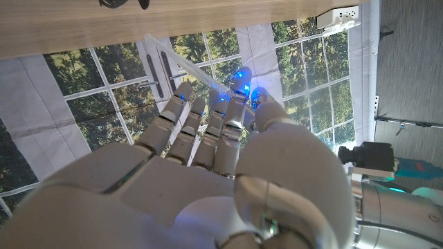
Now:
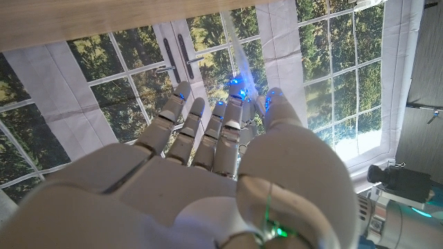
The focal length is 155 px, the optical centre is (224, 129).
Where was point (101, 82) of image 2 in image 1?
[79, 96]
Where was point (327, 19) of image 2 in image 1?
[300, 42]
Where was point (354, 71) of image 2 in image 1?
[327, 88]
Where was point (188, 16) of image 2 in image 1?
[171, 35]
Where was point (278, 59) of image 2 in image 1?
[258, 76]
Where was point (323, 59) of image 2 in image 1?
[299, 77]
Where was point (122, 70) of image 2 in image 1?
[102, 84]
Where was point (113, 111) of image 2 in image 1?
[90, 126]
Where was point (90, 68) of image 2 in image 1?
[67, 82]
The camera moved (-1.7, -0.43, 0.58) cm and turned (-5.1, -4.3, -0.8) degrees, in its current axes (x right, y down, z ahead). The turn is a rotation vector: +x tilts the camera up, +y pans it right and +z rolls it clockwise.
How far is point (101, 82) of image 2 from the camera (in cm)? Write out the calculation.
In image 1: (79, 96)
Lens distortion: small
With the camera's turn undone = (79, 96) rotated by (5.1, 4.3, 0.8) degrees = (97, 82)
Shift in x = 97 - 101 = -4 px, too small to triangulate
Estimated depth: about 46.7 cm
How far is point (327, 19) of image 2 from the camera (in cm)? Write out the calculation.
In image 1: (300, 42)
Lens distortion: small, but non-square pixels can throw off triangulation
Estimated depth: about 56.9 cm
